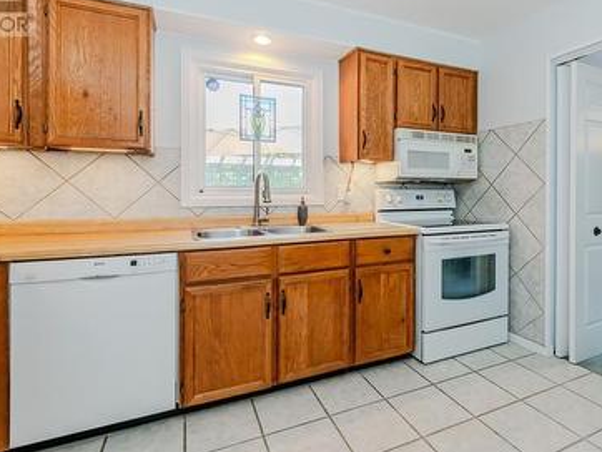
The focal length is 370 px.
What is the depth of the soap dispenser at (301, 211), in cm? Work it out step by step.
Edge pixels: (302, 196), (302, 226)
Actual span ~ 21.3 cm
Apparent span = 226 - 196 = 30 px
Distance from the camera = focal length * actual span / apparent span = 370 * 21.3 / 30 = 262.7 cm
